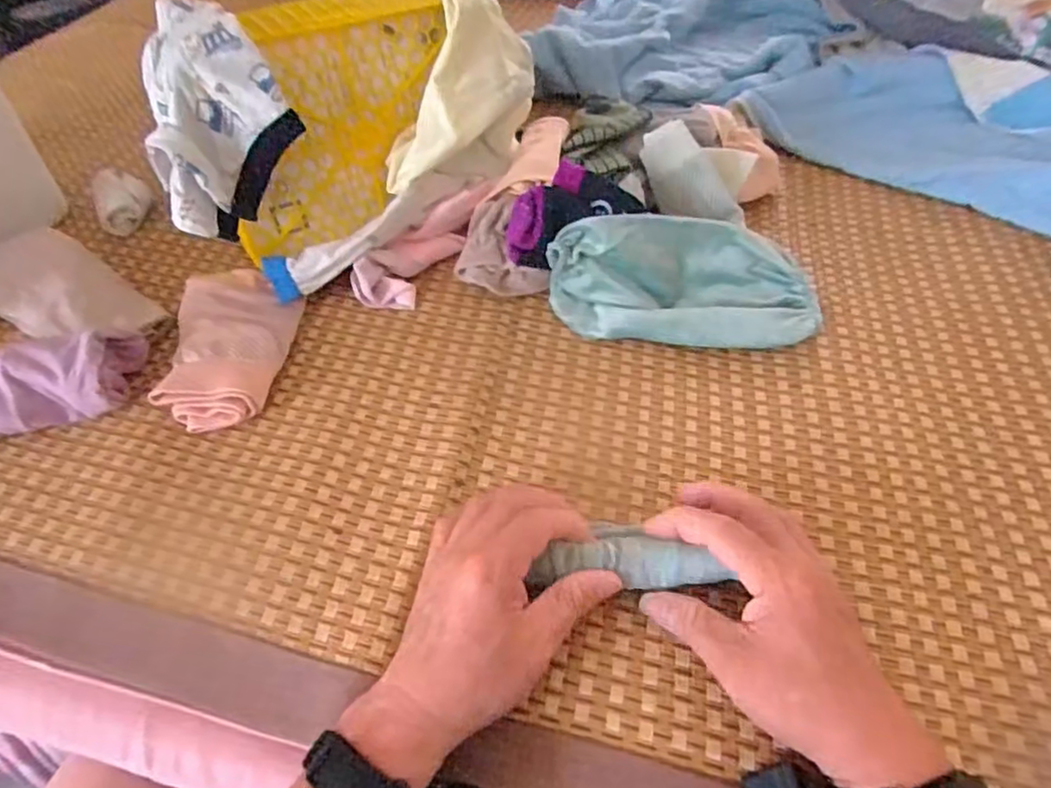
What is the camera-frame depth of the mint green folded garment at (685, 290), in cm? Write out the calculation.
Edge pixels: (549, 271), (816, 293)
Physical size parallel to the image plane: about 23.4 cm
Size in pixels = sqrt((816 - 549)^2 + (293 - 271)^2) = 268 px
Focal length: about 640 px
Depth = focal length * physical size / size in pixels = 640 * 23.4 / 268 = 55.9 cm
